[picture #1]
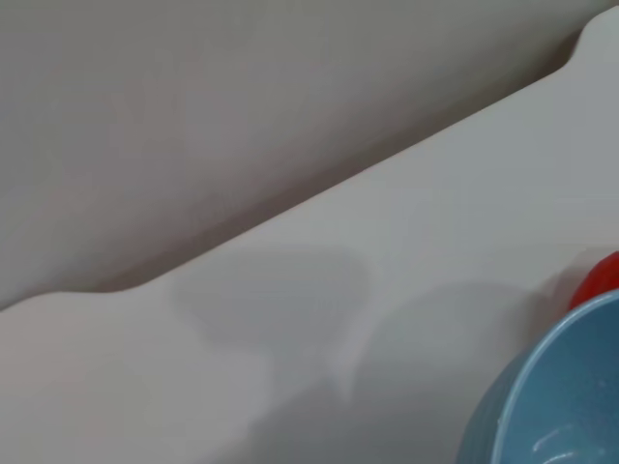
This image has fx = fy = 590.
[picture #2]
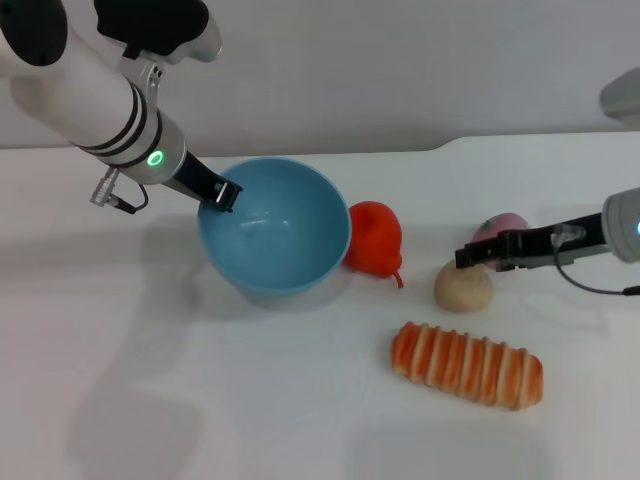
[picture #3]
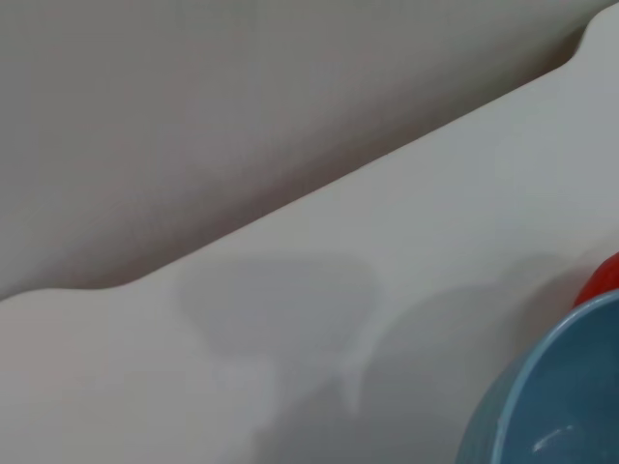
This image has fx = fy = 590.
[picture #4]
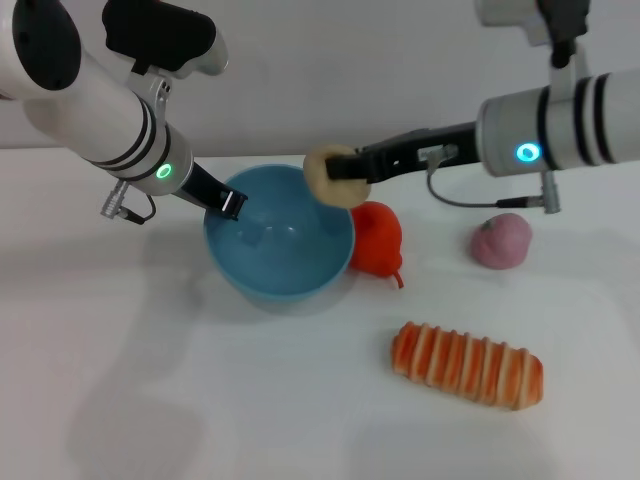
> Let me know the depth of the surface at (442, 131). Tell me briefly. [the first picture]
About 38.0 cm from the camera.
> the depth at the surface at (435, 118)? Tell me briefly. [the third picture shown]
The depth is 41.6 cm.
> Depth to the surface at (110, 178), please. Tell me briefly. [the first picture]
Roughly 28.8 cm from the viewpoint.
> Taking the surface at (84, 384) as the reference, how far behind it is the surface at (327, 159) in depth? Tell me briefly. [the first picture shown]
by 8.0 cm
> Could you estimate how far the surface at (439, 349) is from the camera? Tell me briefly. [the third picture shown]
I'd estimate 30.4 cm.
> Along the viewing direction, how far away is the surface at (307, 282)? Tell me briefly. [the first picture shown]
Close to 33.2 cm.
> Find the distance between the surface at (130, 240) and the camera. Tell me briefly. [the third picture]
33.7 cm or so.
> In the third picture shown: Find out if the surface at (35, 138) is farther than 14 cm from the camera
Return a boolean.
true
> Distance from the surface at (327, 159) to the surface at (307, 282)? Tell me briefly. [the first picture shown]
That's roughly 9.6 cm.
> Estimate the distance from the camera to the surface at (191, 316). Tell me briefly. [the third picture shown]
The camera is 31.3 cm from the surface at (191, 316).
